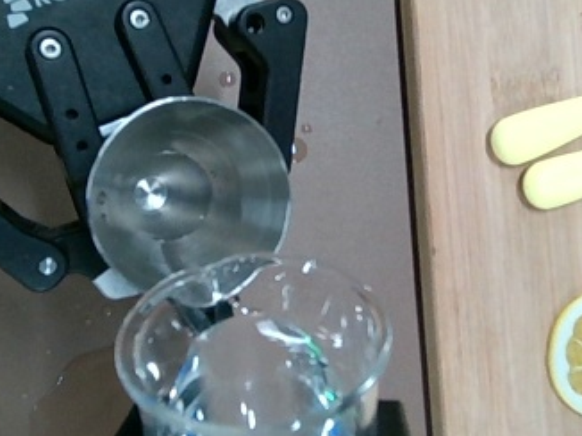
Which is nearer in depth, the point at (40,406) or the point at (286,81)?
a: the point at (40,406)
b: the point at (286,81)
b
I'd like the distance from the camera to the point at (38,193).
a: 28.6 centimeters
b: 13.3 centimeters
a
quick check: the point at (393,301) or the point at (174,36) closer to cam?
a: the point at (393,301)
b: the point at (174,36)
b
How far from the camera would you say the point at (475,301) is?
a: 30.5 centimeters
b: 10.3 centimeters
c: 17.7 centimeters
a
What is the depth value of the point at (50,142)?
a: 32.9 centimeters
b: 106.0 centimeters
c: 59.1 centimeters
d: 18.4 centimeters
d
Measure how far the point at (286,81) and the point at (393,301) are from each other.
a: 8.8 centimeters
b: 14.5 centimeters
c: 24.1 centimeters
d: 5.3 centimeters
b
